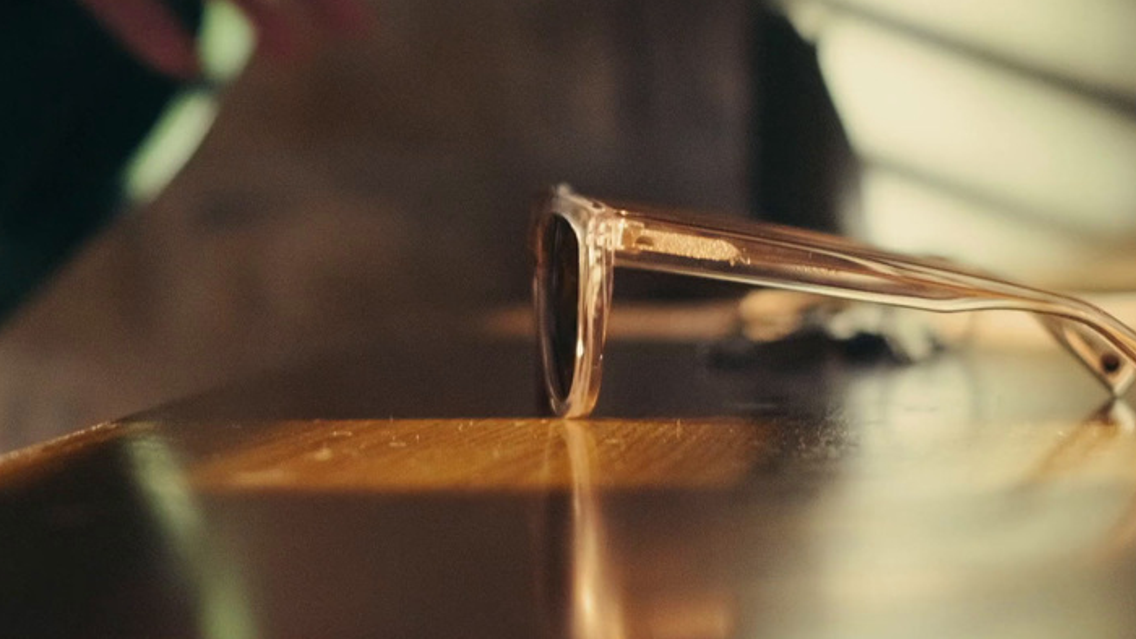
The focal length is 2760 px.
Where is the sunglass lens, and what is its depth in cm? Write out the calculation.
Position in the image: (559, 304)
Endpoints: (557, 214), (559, 404)
Size in the image = sqrt((559 - 557)^2 + (404 - 214)^2) = 190 px
Actual size: about 4.2 cm
Depth = focal length * actual size / size in the image = 2760 * 4.2 / 190 = 61.0 cm
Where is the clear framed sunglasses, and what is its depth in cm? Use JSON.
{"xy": [796, 270], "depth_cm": 58.9}
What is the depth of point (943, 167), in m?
0.788
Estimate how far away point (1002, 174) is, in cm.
78.1
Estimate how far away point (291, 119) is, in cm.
103.3
